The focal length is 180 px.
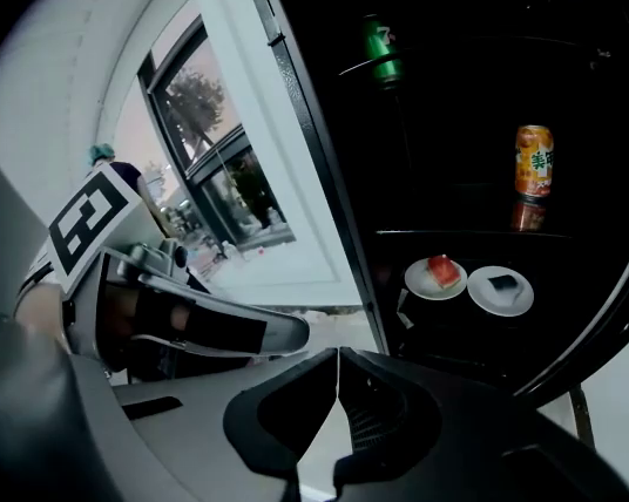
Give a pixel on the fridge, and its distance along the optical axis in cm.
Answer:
(336, 192), 19.7 cm

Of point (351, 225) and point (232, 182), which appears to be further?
point (232, 182)

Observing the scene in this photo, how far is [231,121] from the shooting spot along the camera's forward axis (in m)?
0.764

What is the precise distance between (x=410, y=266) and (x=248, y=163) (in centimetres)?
91.3

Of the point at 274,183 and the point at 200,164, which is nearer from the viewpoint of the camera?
the point at 274,183

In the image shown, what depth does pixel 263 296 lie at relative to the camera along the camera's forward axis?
1088 mm

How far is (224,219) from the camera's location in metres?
1.235

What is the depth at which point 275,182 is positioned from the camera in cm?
59.9

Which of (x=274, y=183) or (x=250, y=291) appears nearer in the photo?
(x=274, y=183)

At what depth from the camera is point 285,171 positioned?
1.844ft

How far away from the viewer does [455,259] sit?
36.4cm

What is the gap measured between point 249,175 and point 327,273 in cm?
68.3

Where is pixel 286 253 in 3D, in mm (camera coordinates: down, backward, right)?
(16, -990, -153)

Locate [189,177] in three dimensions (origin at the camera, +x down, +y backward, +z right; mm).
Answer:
(-487, -1040, -837)

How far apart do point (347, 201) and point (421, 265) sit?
1.015 ft

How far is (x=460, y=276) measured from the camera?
298 millimetres

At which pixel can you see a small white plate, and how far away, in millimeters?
(435, 278), 331 millimeters

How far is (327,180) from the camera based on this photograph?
19.4 cm

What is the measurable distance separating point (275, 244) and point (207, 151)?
68.4 centimetres
